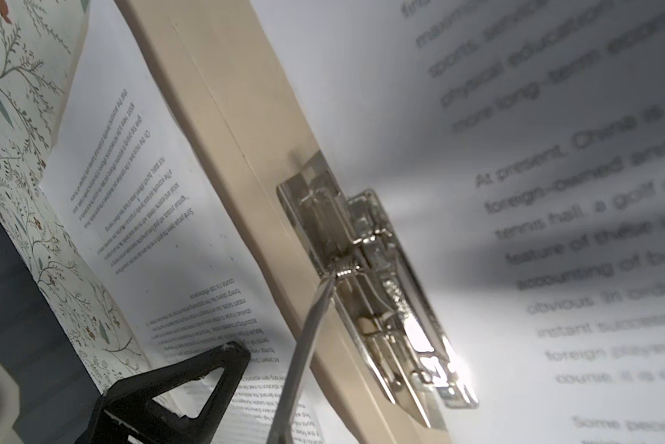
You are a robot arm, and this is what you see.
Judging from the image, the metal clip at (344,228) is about 90 millimetres long.
